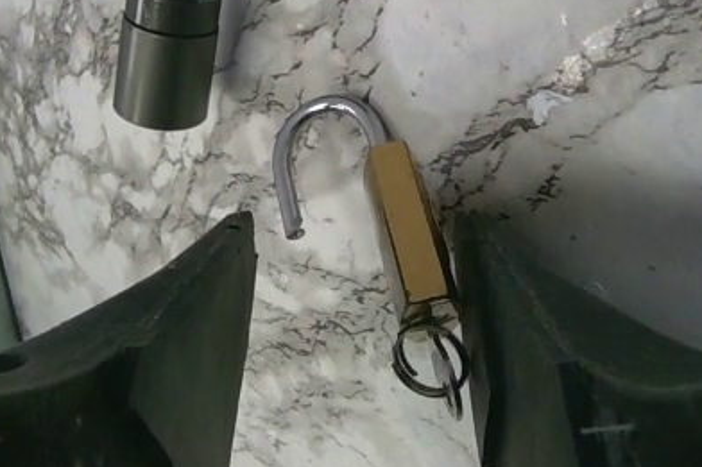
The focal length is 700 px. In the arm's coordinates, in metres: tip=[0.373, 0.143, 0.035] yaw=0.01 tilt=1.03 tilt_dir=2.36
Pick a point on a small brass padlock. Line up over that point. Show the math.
Small brass padlock: at (412, 247)
Where the gripper would land: (434, 208)
Gap right in the picture: about 0.016 m (as if seen from straight overhead; perspective puts the point's pixel left of the landing spot)
Gap up in the picture: about 0.001 m
Picture right, in the arm's axes = (cos(yaw), sin(yaw)) = (cos(0.01), sin(0.01)) = (1.000, 0.010)
Picture up, in the arm's axes = (-sin(yaw), cos(yaw)) = (-0.010, 1.000)
Move = gap right * picture right + gap up * picture up = 0.016 * (1.000, 0.010) + 0.001 * (-0.010, 1.000) = (0.016, 0.001) m
Target = tip + move = (0.373, 0.143) + (0.016, 0.001) = (0.389, 0.144) m
Distance to move = sqrt(0.016^2 + 0.001^2) = 0.016 m
Lined up before the move (within 0.02 m)? 0.016 < 0.02, so yes
